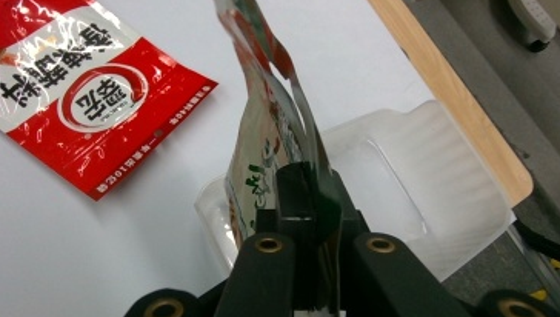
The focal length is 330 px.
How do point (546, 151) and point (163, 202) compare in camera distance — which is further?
point (546, 151)

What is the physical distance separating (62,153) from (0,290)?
109 mm

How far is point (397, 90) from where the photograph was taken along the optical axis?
0.416 meters

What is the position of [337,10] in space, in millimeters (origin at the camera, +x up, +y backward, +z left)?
(194, -443, -75)

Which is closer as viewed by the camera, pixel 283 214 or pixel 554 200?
pixel 283 214

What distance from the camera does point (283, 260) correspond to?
0.218 feet

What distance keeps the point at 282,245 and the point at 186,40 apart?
1.115 feet

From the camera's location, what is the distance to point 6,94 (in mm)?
279

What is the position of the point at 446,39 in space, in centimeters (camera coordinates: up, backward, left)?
(51.1, -145.5, -71.6)

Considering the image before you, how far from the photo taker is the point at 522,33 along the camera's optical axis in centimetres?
160.7

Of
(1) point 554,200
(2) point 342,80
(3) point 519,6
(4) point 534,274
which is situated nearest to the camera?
(2) point 342,80

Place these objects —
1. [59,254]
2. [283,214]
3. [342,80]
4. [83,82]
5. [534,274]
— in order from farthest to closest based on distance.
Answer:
[534,274]
[342,80]
[83,82]
[59,254]
[283,214]

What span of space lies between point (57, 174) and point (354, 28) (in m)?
0.374

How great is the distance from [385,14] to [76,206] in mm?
466

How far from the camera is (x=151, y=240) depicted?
27.3cm

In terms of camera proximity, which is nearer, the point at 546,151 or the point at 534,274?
the point at 534,274

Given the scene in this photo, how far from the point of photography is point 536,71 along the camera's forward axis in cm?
152.2

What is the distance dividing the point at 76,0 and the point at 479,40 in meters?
1.644

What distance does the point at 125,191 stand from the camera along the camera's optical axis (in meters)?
0.283

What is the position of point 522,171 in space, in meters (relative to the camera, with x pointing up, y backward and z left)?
(-0.018, -0.448, -0.324)

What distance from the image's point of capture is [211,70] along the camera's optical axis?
0.356 meters

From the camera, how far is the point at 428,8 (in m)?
1.502

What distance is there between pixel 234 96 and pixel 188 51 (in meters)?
0.070
